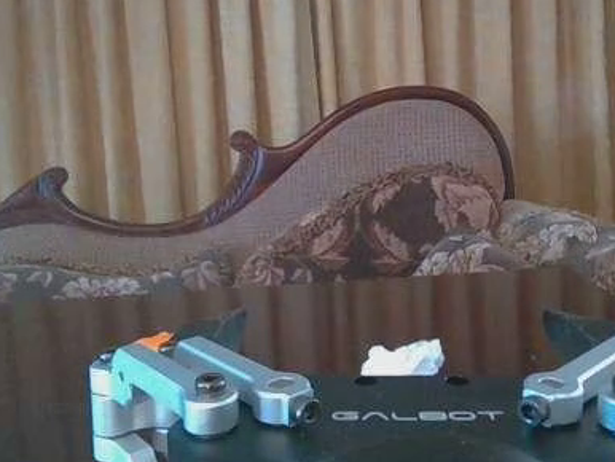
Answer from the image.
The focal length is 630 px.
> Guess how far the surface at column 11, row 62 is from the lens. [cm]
235.8 cm
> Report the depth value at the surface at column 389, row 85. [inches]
93.2 in
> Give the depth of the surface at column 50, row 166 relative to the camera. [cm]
241.9 cm
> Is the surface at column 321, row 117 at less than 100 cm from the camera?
no
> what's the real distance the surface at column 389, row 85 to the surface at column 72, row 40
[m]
1.189 m
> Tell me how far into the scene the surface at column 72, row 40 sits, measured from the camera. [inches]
91.6 in
